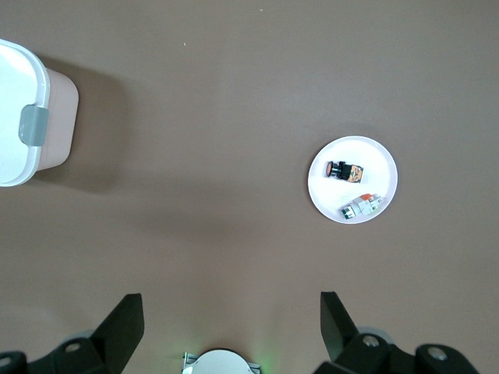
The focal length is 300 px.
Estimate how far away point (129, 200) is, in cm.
66.7
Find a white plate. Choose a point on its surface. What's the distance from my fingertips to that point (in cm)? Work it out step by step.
Where the fingertips would meet: at (231, 298), depth ~ 16.4 cm
White plate: at (331, 194), depth ~ 64.6 cm
Forward = object depth - fingertip depth = 64.6 - 16.4 = 48.2 cm
Right of the fingertips ~ 18.3 cm
Down from the fingertips ~ -4.7 cm
Straight-line distance = sqrt(forward**2 + right**2 + down**2) = sqrt(48.2**2 + 18.3**2 + (-4.7)**2) = 51.8 cm
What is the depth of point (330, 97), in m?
0.619
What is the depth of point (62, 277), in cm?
70.3
